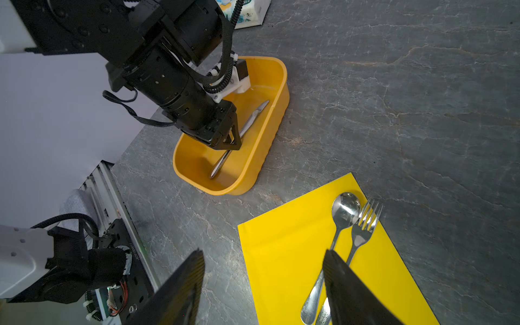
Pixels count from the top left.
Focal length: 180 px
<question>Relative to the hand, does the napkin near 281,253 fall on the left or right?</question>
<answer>right</answer>
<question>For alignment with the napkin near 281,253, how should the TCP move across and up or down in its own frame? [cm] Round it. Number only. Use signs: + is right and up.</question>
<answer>3, -15</answer>
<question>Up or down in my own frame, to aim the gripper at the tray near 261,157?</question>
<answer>down</answer>
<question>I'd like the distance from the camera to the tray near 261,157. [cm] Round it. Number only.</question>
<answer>31</answer>
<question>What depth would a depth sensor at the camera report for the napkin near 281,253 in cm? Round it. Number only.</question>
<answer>27</answer>
